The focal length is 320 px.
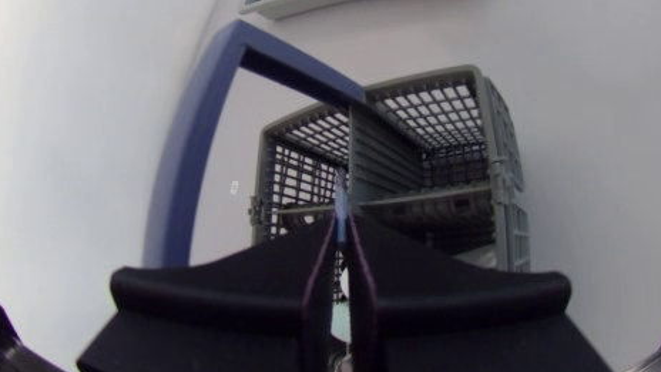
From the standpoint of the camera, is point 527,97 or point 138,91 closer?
point 527,97

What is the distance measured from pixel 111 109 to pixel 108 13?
191 millimetres

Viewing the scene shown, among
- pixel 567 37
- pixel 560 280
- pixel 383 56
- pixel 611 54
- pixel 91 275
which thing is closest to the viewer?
pixel 560 280

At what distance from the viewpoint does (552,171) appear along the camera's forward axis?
0.201m

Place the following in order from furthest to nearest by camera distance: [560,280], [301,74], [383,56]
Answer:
[383,56] → [301,74] → [560,280]

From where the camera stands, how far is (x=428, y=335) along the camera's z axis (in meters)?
0.042

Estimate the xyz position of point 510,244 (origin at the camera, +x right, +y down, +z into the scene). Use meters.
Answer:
(0.074, 0.026, 0.118)

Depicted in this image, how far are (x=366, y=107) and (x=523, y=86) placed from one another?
150 mm

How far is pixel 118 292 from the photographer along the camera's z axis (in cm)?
4.3

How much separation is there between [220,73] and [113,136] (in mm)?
565

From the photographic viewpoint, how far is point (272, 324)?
4.2 centimetres

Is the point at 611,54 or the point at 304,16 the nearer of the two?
the point at 611,54

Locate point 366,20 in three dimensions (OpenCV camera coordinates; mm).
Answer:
(42, -191, 338)

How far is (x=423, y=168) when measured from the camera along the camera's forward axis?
0.800ft

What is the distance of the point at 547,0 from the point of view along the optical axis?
21.1 centimetres

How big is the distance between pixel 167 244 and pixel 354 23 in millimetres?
350

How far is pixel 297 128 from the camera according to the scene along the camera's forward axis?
0.693ft

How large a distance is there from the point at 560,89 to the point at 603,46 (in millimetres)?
61

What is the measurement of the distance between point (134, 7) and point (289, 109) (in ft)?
1.467

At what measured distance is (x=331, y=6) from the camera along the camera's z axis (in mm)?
380

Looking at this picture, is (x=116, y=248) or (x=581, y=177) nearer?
(x=581, y=177)

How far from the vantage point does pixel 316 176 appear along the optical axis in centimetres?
24.6

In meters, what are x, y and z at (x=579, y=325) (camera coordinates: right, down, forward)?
(0.175, 0.109, 0.166)
